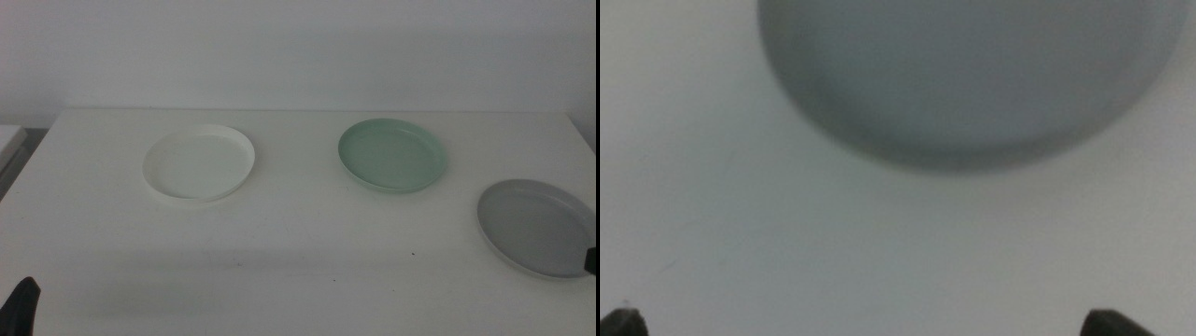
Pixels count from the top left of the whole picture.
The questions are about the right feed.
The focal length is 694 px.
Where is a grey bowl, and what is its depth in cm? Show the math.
Location: (973, 27)
Edge pixels: (760, 36), (1178, 36)
Span in the image = 1178 - 760 = 418 px
Real span ≈ 17.9 cm
Depth = focal length · real span / span in the image = 694 · 17.9 / 418 = 29.7 cm
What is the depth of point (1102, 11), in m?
0.30
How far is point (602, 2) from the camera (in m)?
0.37
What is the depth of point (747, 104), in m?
0.33
